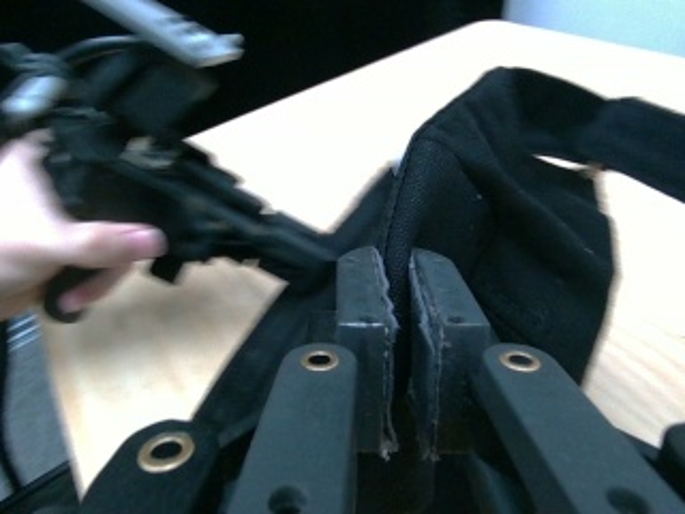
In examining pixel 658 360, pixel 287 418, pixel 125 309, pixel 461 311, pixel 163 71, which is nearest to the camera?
pixel 287 418

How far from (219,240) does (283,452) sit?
16.9 centimetres

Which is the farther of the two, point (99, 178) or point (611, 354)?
point (611, 354)

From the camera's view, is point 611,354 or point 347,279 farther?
point 611,354

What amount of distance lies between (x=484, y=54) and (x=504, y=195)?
1.436ft

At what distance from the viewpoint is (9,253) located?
7.90 inches

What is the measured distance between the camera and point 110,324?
286 millimetres

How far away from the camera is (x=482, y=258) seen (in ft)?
0.535

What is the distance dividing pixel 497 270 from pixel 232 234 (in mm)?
118

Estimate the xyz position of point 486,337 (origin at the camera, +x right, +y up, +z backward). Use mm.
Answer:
(24, -13, -77)

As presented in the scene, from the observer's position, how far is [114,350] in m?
0.270

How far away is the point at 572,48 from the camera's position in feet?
1.656

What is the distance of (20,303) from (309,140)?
0.270 metres

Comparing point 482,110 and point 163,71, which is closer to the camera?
point 482,110

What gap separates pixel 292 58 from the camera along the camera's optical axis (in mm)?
778

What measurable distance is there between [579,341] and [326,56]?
75.9 centimetres

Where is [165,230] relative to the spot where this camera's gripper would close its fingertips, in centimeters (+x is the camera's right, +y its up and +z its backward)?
(-8.9, 1.8, -9.6)

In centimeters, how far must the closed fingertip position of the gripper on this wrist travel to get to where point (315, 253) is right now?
12.1

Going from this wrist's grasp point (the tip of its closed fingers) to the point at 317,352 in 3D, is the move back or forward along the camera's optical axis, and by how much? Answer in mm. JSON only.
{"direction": "back", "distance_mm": 40}

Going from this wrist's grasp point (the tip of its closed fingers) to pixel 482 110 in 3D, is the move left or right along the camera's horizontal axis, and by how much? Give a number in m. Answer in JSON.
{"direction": "right", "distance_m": 0.038}

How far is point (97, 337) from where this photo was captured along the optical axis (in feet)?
0.915

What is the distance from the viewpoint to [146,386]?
0.247 metres

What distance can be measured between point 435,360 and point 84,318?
0.278 m

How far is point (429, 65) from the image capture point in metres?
0.523

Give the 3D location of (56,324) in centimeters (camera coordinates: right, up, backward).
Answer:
(-17.8, -4.2, -29.2)

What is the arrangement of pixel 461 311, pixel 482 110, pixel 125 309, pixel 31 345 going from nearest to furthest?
1. pixel 461 311
2. pixel 482 110
3. pixel 125 309
4. pixel 31 345

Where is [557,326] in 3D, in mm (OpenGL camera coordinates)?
(78, -25, -166)
